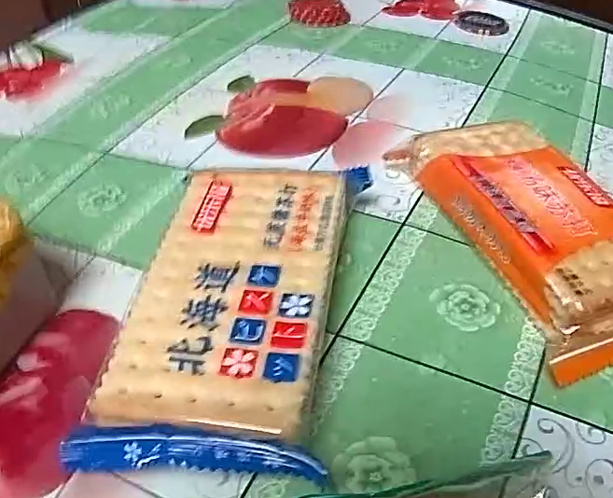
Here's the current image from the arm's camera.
Q: Is the spot at pixel column 291, row 37 set back farther from the camera than the spot at pixel column 333, row 245?
(A) Yes
(B) No
A: (A) Yes
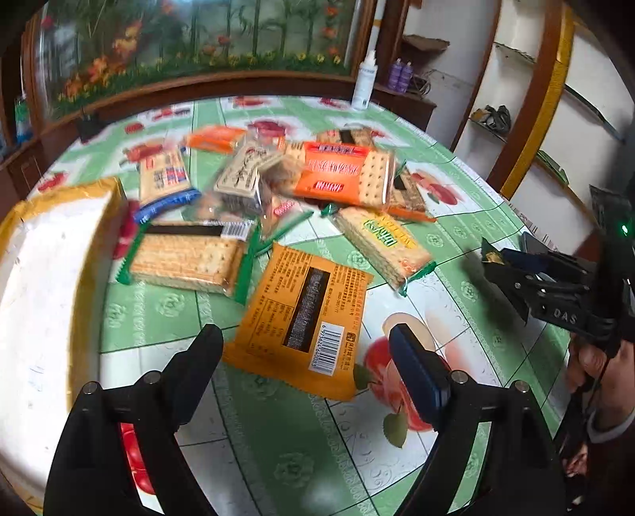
Q: Is the spot at pixel column 364, row 319 set back farther from the camera than the orange snack pack at column 302, row 314?
(A) Yes
(B) No
A: (A) Yes
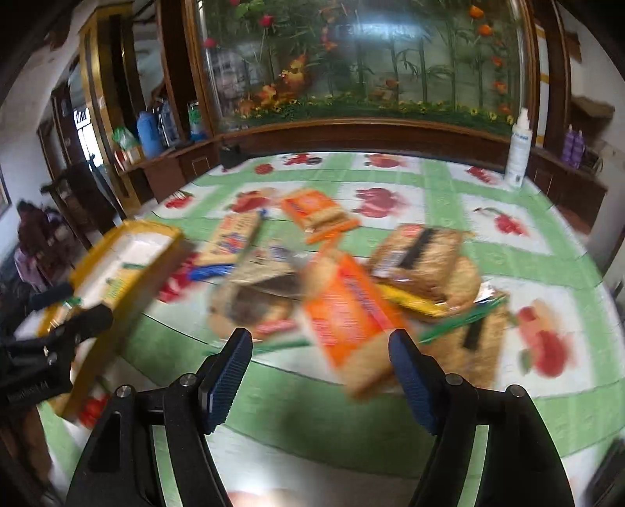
Q: Is the orange cracker pack at column 347, row 312 set back farther from the camera than the green fruit-print tablecloth at column 441, row 183?
(A) Yes
(B) No
A: (B) No
